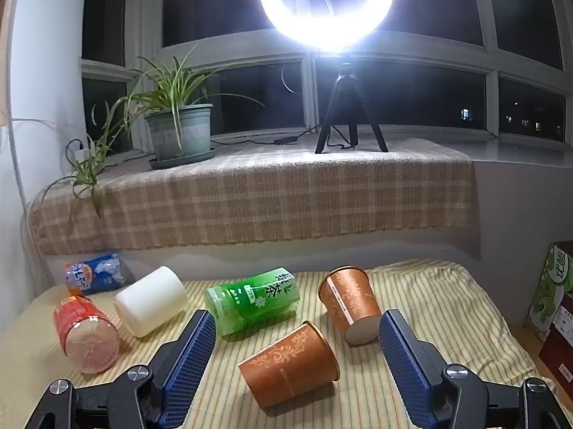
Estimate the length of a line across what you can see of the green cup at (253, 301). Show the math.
Physical span ≈ 5.5 cm
Edges: (245, 279), (260, 319)
Span in the image = √((260 - 245)² + (319 - 279)²) = 43 px
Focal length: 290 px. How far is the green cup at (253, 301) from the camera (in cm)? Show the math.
Depth = focal length × physical span / span in the image = 290 × 5.5 / 43 = 37.1 cm
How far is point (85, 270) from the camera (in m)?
0.44
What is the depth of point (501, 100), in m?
1.07
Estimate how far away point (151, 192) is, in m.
0.46
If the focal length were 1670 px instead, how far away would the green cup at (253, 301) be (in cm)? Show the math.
Depth = focal length × physical span / span in the image = 1670 × 5.5 / 43 = 213.6 cm
